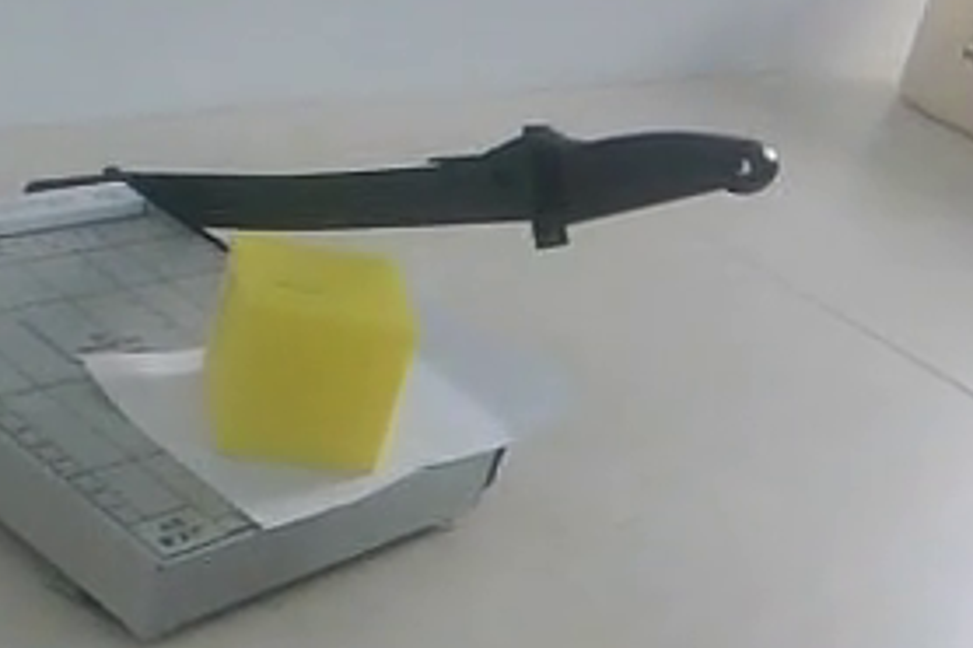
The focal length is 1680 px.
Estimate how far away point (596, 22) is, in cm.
122.1
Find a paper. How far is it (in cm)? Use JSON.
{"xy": [446, 425], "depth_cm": 67.5}
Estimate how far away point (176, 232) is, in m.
0.746
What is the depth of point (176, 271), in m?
0.716
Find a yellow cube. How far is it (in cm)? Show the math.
Pixel: (313, 341)
Opposite edges: (290, 462), (330, 248)
Span in pixels = √((330 - 290)² + (462 - 248)²) = 218 px
True span ≈ 8.1 cm
Distance from the camera = focal length × true span / span in pixels = 1680 × 8.1 / 218 = 62.4 cm
